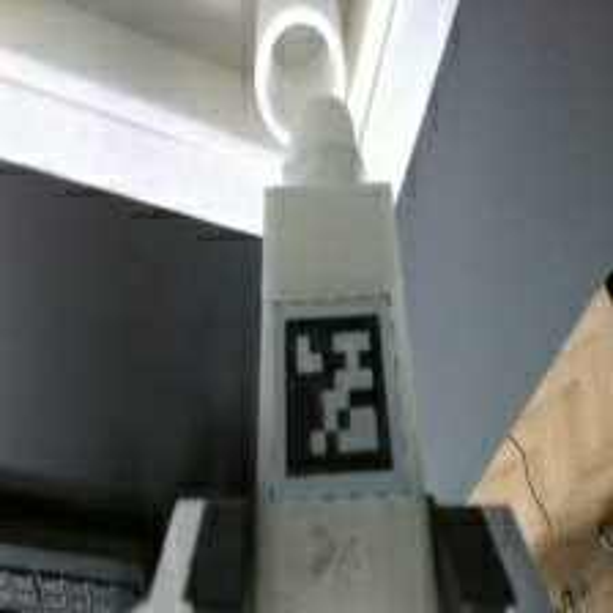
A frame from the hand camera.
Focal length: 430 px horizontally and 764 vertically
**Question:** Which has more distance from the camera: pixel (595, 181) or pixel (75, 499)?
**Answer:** Pixel (75, 499)

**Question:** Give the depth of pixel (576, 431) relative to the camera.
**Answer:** 1.854 meters

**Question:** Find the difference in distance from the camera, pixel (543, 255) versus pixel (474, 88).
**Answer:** 0.047 meters

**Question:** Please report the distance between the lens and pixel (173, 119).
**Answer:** 0.160 meters

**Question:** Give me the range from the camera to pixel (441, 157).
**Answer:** 0.211 meters

